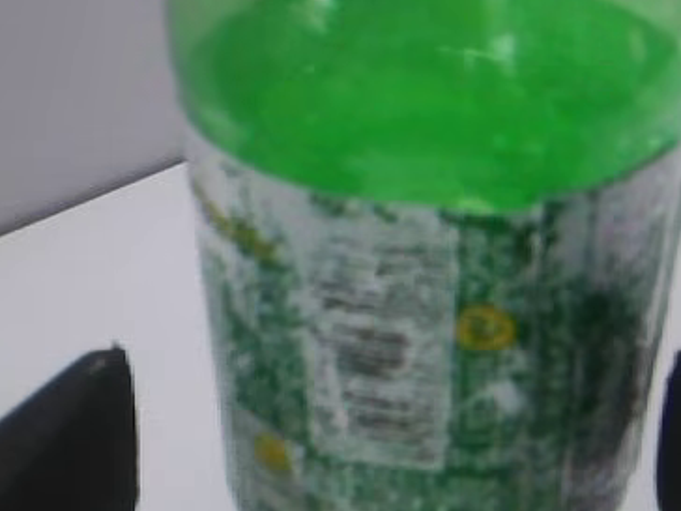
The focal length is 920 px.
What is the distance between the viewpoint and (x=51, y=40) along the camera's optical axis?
0.33m

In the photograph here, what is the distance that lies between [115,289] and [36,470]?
20.8 centimetres

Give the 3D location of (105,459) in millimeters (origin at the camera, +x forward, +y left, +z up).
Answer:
(111, 27, -23)

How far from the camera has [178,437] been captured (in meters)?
0.25

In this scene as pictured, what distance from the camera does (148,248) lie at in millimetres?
315

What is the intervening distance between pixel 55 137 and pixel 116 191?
32 millimetres

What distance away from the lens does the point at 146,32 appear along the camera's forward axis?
0.35 metres

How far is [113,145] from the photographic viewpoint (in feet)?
1.21

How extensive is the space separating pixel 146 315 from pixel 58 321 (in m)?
0.03

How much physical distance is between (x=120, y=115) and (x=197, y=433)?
0.515 ft

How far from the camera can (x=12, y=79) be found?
32.8 centimetres

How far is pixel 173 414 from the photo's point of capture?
259mm

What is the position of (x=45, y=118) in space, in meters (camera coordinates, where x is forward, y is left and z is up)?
(0.344, 0.109, 0.051)

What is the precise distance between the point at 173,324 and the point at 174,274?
2.5 centimetres

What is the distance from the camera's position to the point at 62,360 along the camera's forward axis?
270mm

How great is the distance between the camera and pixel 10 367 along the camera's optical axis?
0.27 m

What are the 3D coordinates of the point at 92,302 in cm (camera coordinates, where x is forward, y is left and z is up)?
(29.1, 7.6, -1.4)
